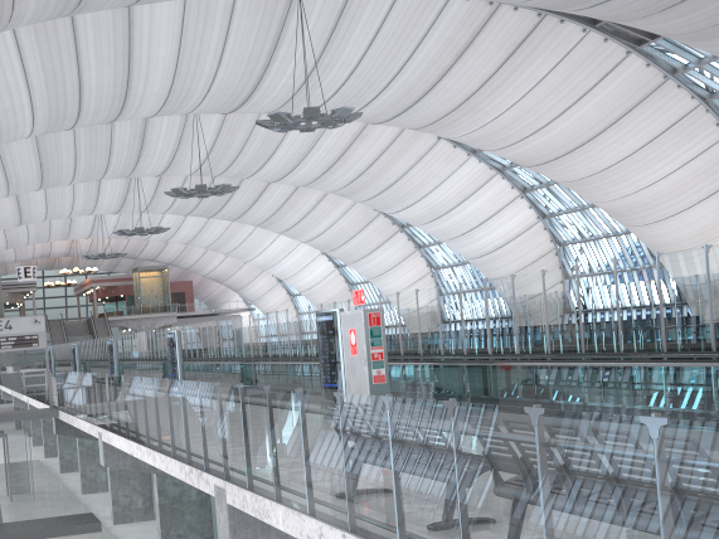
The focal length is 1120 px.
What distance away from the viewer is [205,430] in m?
12.6

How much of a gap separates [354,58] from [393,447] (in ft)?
135

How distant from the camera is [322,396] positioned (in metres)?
8.67

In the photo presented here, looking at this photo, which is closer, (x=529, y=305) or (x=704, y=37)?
(x=529, y=305)

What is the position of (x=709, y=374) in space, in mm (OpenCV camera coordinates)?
(3583, 1091, 11770)

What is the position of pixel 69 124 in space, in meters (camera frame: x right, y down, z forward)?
(-12.46, -6.26, 47.66)

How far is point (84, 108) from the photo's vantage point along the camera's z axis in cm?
4599

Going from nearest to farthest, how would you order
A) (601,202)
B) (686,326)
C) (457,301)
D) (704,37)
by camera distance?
1. (686,326)
2. (457,301)
3. (704,37)
4. (601,202)

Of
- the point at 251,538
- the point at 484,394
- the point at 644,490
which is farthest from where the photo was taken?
the point at 484,394

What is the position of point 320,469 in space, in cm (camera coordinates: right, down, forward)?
(-31, 159, 883)

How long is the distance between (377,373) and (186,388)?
455cm

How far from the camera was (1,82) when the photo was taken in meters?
41.7

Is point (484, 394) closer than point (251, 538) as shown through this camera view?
No

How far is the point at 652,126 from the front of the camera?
51.8 meters

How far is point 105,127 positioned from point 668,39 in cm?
2924

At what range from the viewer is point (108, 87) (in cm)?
4474

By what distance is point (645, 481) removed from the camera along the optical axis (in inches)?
189

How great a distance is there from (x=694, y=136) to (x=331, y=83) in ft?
54.7

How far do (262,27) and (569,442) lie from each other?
132 ft

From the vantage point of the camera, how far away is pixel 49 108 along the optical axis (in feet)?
147

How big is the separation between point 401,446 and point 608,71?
1748 inches

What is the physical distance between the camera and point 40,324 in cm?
3059

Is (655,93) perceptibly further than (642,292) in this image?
Yes
